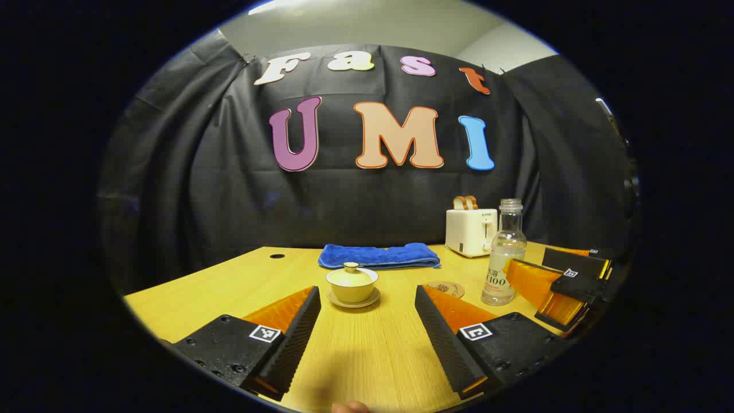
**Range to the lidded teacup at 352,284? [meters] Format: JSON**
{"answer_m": 0.245}

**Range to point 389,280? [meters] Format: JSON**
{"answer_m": 0.376}

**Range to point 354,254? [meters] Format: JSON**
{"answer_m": 0.496}

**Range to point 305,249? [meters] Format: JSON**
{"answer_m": 0.666}

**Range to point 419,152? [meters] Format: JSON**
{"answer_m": 0.620}

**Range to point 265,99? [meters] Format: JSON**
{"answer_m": 0.602}

